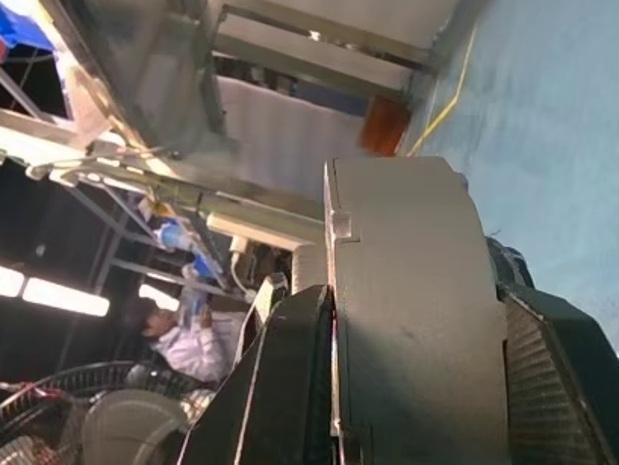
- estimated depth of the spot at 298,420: 7 centimetres
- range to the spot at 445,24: 88 centimetres
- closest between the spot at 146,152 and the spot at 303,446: The spot at 303,446
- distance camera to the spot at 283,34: 96 centimetres
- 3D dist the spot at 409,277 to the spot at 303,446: 3 centimetres
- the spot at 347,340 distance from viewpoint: 9 centimetres
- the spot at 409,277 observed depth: 9 centimetres
